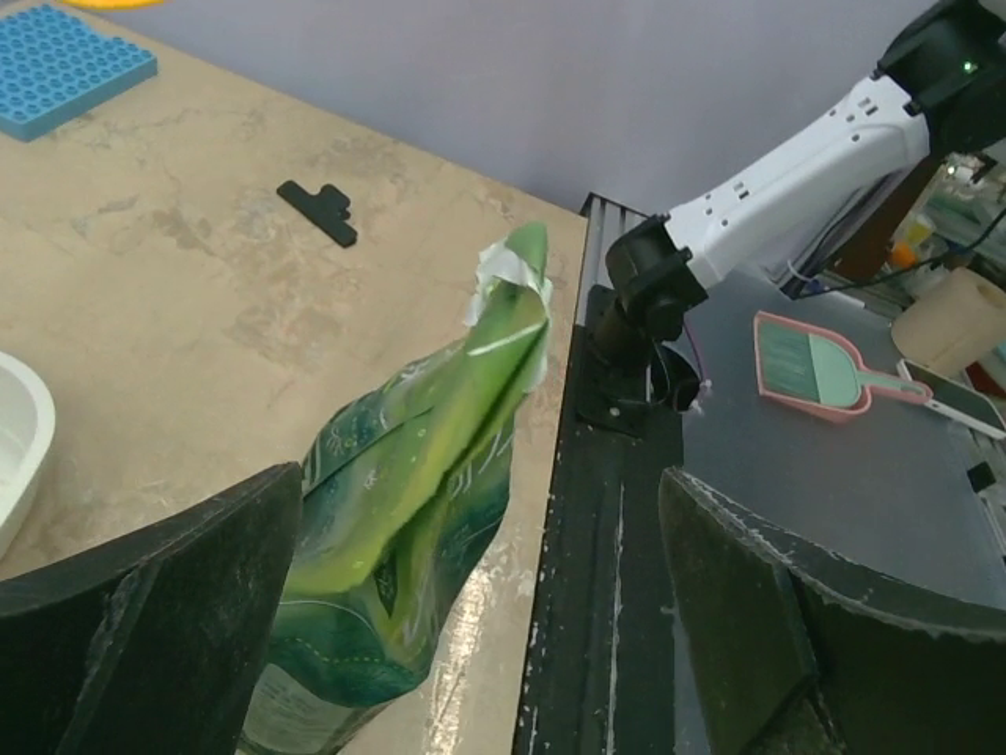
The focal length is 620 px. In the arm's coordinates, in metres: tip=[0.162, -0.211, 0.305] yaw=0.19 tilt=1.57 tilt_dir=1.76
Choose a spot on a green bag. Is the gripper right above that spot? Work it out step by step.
Green bag: pixel (425, 522)
Where the gripper would land: (389, 662)
Error right in the picture: about -0.006 m, ignoring height (the point only appears right of the landing spot because of the viewpoint)
Error up in the picture: about 0.009 m
Picture right, in the arm's axes = (cos(yaw), sin(yaw)) = (cos(0.19), sin(0.19)) = (0.982, 0.189)
Picture up, in the arm's axes = (-sin(yaw), cos(yaw)) = (-0.189, 0.982)
Move = error right * picture right + error up * picture up = -0.006 * (0.982, 0.189) + 0.009 * (-0.189, 0.982) = (-0.008, 0.008) m
Goal = tip + move = (0.162, -0.211) + (-0.008, 0.008) = (0.154, -0.203) m
Length of the move = sqrt((-0.008)^2 + 0.008^2) = 0.011 m
Lined up (within 0.02 m)? 0.011 < 0.02, so yes
